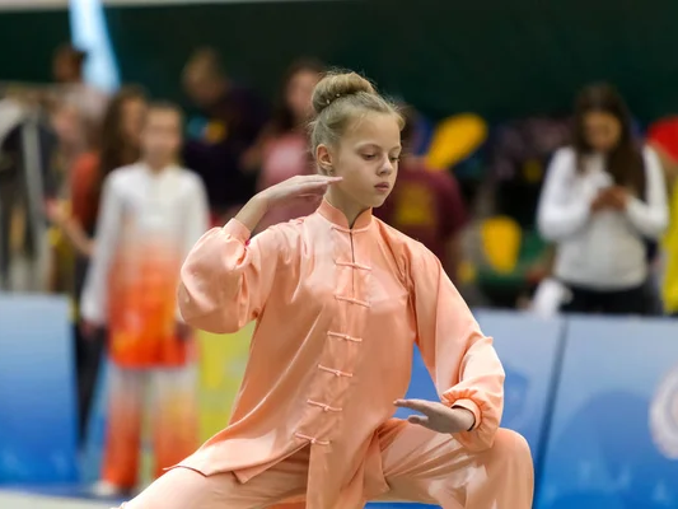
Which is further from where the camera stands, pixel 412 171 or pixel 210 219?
pixel 210 219

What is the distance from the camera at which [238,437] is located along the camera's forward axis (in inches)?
312

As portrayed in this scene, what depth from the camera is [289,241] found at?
26.1 ft

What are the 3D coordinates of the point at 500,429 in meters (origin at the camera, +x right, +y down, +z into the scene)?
(0.42, 0.46, 7.73)

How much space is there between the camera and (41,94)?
18074 mm

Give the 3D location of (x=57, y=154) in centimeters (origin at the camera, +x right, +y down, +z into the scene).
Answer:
(-166, -59, 1740)

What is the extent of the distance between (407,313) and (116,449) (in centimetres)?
594

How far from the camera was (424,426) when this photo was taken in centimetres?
751

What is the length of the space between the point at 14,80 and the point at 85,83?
181cm

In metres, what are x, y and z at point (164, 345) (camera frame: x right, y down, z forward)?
(-0.81, 0.42, 13.68)

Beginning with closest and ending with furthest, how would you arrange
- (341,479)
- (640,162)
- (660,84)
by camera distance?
(341,479) → (640,162) → (660,84)

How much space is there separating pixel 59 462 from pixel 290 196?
6.84m

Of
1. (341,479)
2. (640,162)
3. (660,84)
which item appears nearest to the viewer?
(341,479)

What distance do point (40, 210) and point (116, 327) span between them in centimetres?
313

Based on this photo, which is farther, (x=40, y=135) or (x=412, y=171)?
(x=40, y=135)

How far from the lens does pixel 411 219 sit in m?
13.6

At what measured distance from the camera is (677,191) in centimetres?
1324

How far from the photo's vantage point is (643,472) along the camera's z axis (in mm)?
11425

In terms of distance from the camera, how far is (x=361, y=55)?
1723 centimetres

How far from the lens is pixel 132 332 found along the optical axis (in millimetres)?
13732

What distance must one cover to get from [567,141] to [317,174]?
25.7ft

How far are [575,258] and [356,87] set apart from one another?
5.08 m

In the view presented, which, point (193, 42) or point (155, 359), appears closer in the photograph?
point (155, 359)
